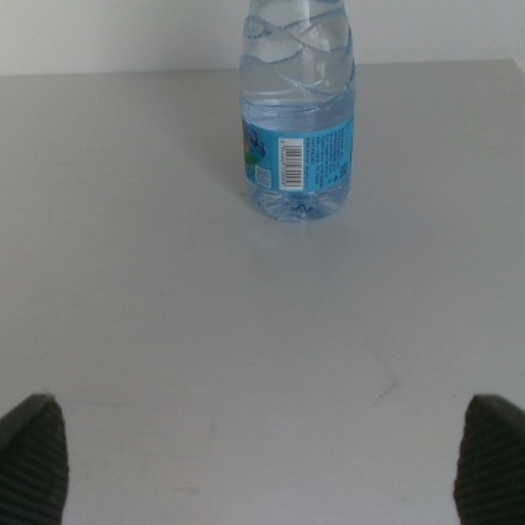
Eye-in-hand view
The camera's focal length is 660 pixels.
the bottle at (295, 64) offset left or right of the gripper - right by 2.9 cm
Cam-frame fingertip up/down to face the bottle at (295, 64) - up
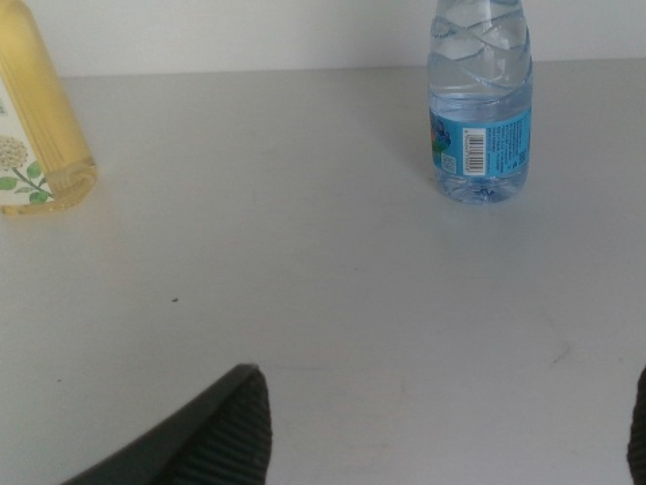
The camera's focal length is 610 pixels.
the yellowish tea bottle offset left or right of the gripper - left by 26.2 cm
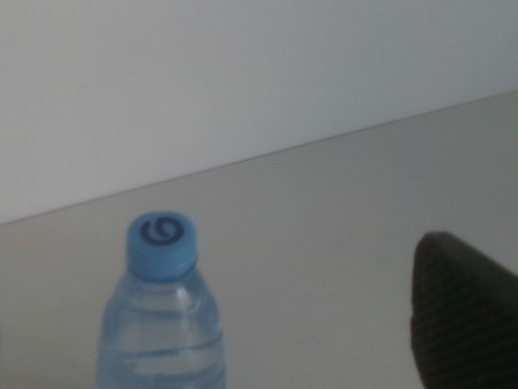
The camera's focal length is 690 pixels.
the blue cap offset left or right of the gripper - left by 1.5 cm
